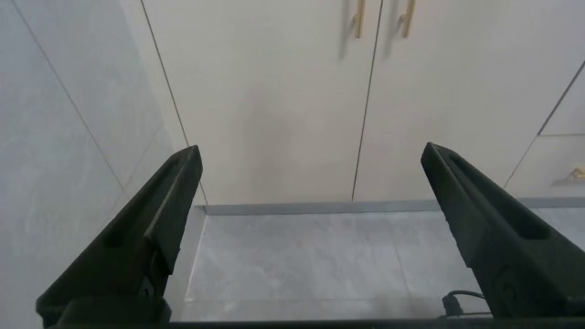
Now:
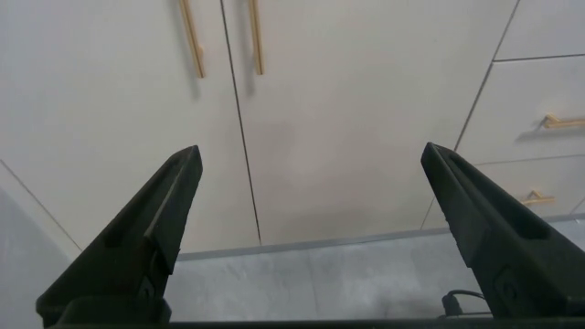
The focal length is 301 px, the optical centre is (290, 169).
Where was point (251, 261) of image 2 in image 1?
[335, 221]
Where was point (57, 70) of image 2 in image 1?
[257, 31]
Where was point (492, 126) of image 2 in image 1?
[578, 101]
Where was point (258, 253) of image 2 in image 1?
[340, 215]
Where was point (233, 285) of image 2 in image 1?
[322, 239]
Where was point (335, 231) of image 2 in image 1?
[418, 194]
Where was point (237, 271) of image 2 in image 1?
[323, 228]
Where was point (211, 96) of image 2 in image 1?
[363, 59]
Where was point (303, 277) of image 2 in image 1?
[382, 236]
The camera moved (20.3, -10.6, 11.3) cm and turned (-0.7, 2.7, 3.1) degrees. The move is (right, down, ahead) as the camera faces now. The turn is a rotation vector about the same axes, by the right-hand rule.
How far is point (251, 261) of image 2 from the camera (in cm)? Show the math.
In image 1: (335, 221)
Lens distortion: small
Without the rotation = (335, 221) rotated by (0.7, -2.7, -3.1) degrees = (323, 215)
Disparity in x = 323 - 251 = 72 px
Pixels from centre = 323 - 290 = 33 px
Depth = (focal length * move right - pixels from centre * move ahead) / disparity = (301 * 20.3 - 33 * 11.3) / 72 = (6110.3 - 372.9) / 72 = 5737.4 / 72 = 79.7 cm
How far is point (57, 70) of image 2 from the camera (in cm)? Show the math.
In image 1: (257, 31)
Lens distortion: small
Without the rotation = (257, 31) rotated by (0.7, -2.7, -3.1) degrees = (235, 28)
Disparity in x = 235 - 57 = 178 px
Pixels from centre = 235 - 290 = -55 px
Depth = (focal length * move right - pixels from centre * move ahead) / disparity = (301 * 20.3 - (-55) * 11.3) / 178 = (6110.3 - (-621.5)) / 178 = 6731.8 / 178 = 37.8 cm
